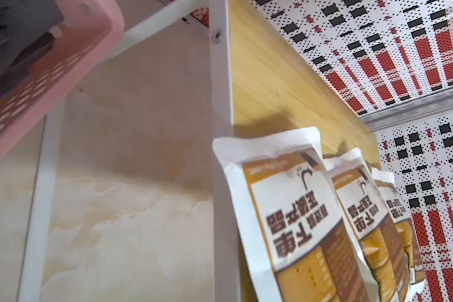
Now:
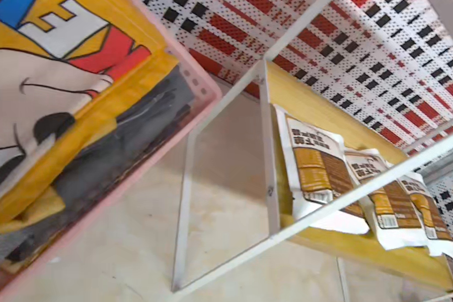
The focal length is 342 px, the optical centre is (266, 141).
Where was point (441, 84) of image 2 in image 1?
[412, 37]
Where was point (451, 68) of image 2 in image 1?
[431, 21]
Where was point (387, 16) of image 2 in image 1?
out of view
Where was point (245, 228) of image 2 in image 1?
[151, 239]
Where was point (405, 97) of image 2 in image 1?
[368, 43]
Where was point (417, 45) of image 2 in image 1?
out of view
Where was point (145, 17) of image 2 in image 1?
out of view
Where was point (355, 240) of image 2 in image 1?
out of view
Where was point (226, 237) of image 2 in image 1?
[119, 265]
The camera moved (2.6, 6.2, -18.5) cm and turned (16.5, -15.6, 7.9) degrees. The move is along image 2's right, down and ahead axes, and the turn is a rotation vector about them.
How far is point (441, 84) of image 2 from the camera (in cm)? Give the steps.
In image 1: (412, 37)
Lens distortion: small, but non-square pixels can throw off triangulation
Estimated depth ≈ 71.9 cm
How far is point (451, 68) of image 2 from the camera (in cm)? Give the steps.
In image 1: (431, 21)
Lens distortion: small, but non-square pixels can throw off triangulation
Estimated depth ≈ 68.3 cm
